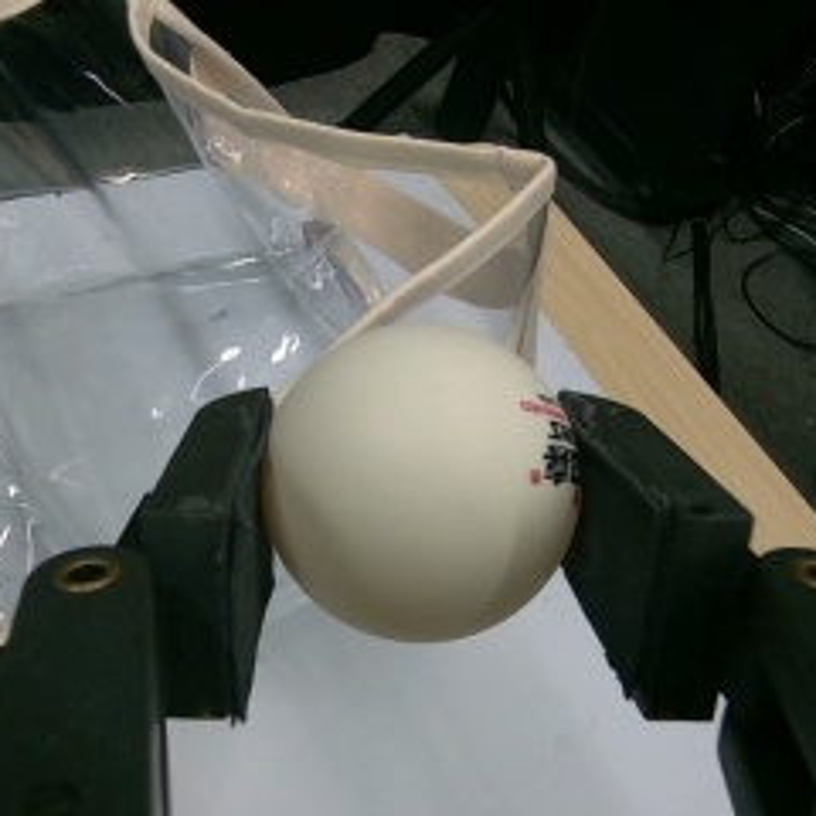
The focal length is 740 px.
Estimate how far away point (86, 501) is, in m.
0.33
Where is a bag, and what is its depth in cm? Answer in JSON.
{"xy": [69, 246], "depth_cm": 40.2}
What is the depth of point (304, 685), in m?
0.31
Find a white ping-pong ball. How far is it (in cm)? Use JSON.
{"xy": [419, 477], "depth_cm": 8.4}
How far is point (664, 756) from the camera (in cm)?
32.4
